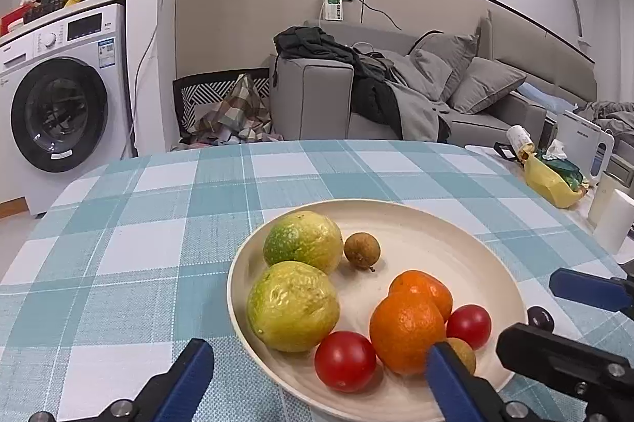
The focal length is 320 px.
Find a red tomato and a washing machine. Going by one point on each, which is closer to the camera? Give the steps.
Red tomato: pixel (346, 358), depth: about 15.5 cm
Washing machine: pixel (91, 130), depth: about 119.1 cm
Compare the depths: 15.5 < 119.1
Closer: red tomato
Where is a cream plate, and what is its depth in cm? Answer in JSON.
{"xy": [415, 240], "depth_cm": 27.2}
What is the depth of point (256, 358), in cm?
15.2
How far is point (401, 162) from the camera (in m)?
0.465
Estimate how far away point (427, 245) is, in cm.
26.5
